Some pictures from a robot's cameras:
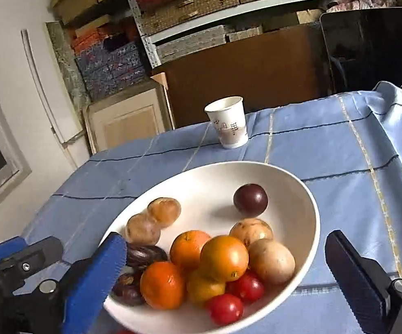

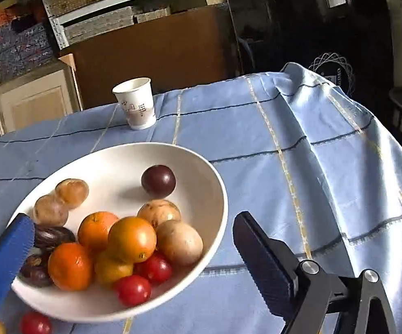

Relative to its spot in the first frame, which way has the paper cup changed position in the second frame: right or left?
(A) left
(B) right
A
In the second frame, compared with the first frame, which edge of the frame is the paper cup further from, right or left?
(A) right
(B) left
A
